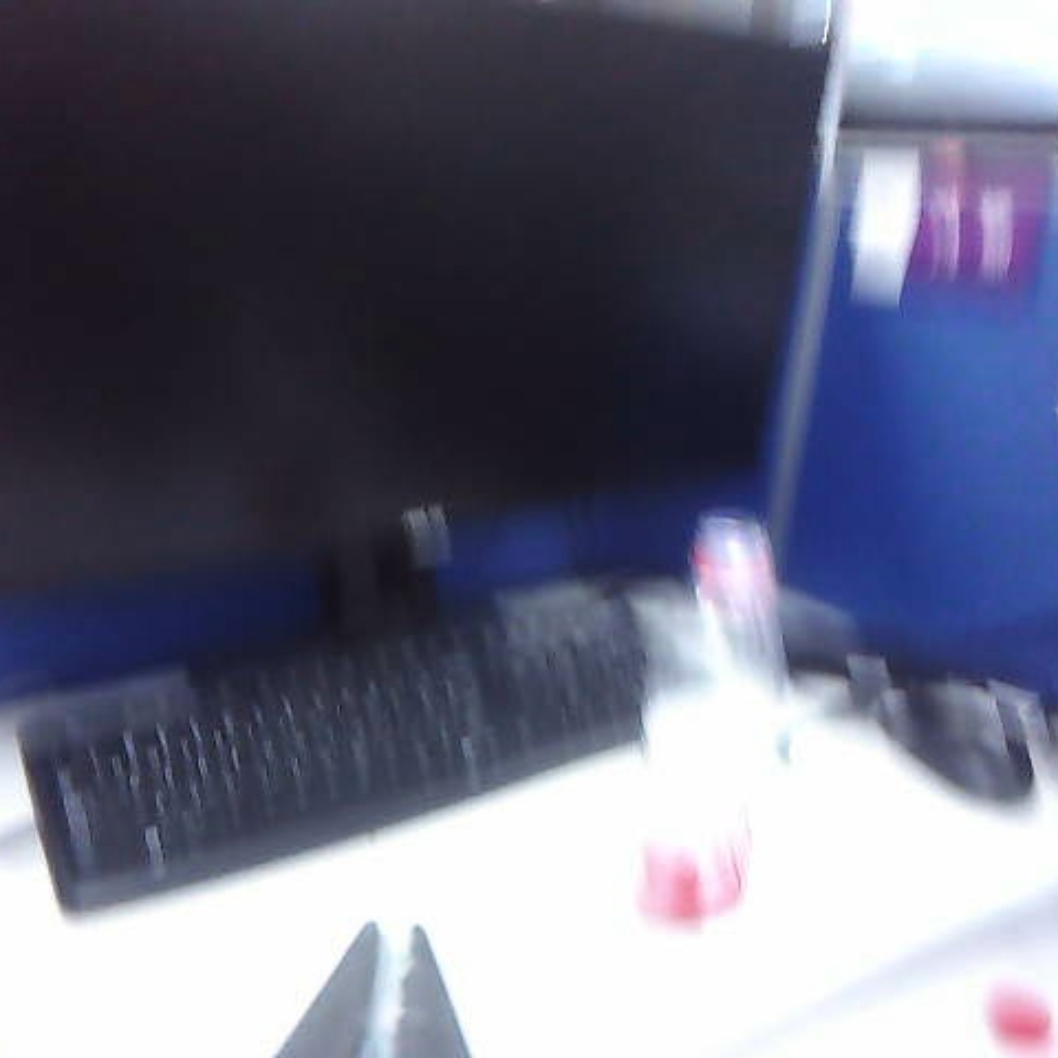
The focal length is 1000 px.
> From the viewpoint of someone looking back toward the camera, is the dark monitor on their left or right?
Right.
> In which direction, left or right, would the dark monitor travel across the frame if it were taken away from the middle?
Left.
